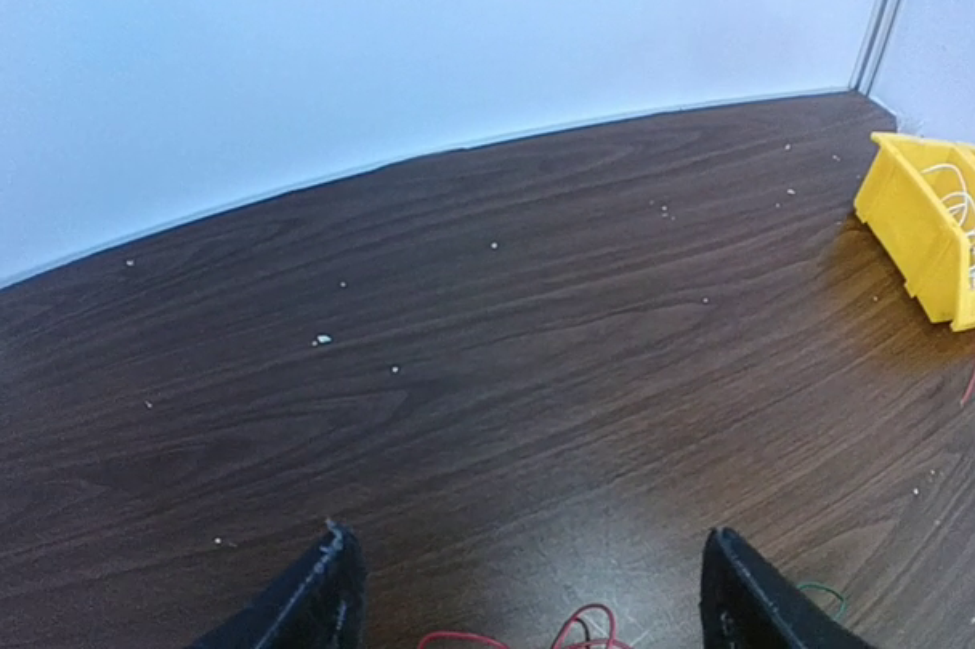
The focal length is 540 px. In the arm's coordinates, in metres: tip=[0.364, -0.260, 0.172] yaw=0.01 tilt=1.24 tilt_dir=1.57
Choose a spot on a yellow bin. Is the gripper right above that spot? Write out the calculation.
Yellow bin: at (900, 201)
Where the gripper would land: below the picture
Offset right in the picture ≈ 0.309 m
Offset up in the picture ≈ 0.285 m
Picture right, in the arm's axes = (cos(yaw), sin(yaw)) = (cos(0.01), sin(0.01)) = (1.000, 0.010)
Picture up, in the arm's axes = (-sin(yaw), cos(yaw)) = (-0.010, 1.000)
Move = offset right × picture right + offset up × picture up = 0.309 × (1.000, 0.010) + 0.285 × (-0.010, 1.000) = (0.306, 0.288) m
Goal = tip + move = (0.364, -0.260) + (0.306, 0.288) = (0.670, 0.028) m
Length of the move = √(0.306² + 0.288²) = 0.420 m
Lined up (within 0.02 m)? 0.420 ≥ 0.02, so no
